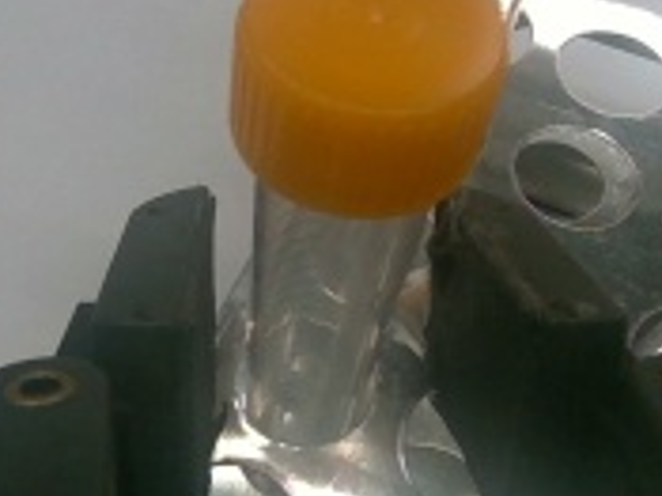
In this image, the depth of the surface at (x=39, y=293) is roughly 18.8 centimeters.
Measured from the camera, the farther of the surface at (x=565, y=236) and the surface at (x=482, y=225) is the surface at (x=565, y=236).
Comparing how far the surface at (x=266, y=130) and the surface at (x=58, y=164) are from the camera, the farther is the surface at (x=58, y=164).
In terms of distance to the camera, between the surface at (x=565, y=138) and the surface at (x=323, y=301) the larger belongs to the surface at (x=565, y=138).
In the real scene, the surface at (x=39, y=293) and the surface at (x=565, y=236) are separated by 12.2 centimeters, point to point.
